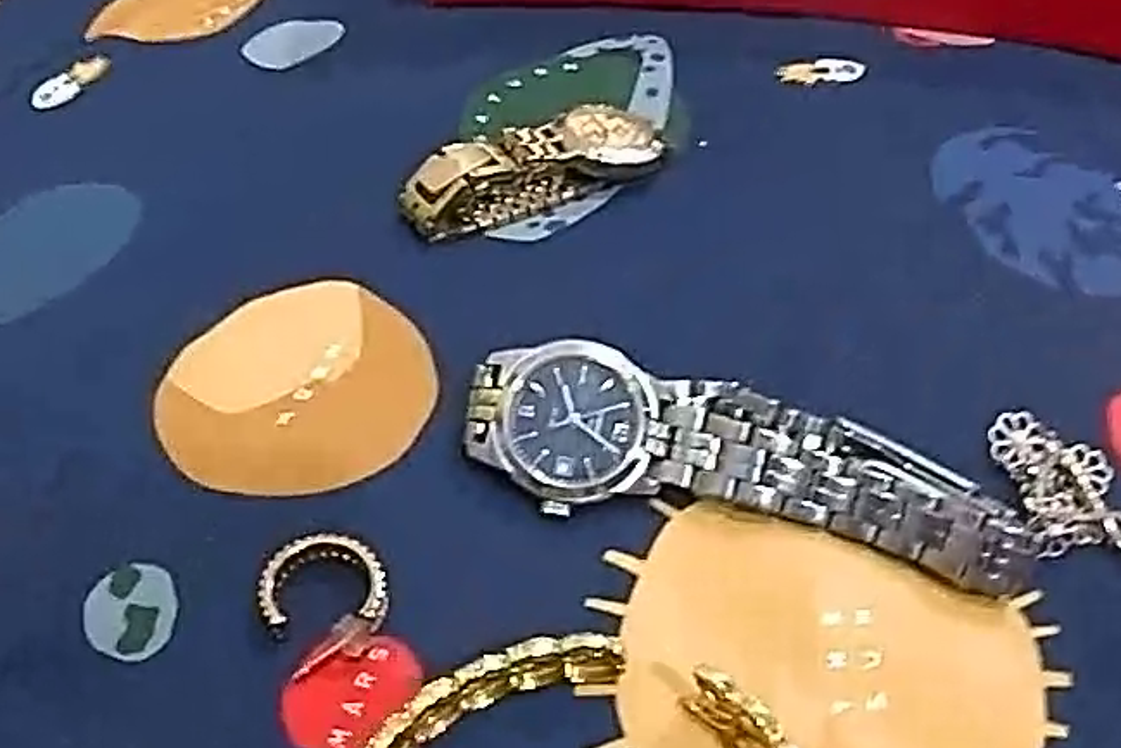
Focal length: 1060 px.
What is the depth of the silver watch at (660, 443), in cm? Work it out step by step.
Actual size: about 8.2 cm
Edges: (467, 407), (1018, 512)
Size in pixels = sqrt((1018 - 467)^2 + (512 - 407)^2) = 561 px
Depth = focal length * actual size / size in pixels = 1060 * 8.2 / 561 = 15.5 cm
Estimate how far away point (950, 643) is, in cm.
14.1
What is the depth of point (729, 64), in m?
0.225
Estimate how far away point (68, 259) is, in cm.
18.4
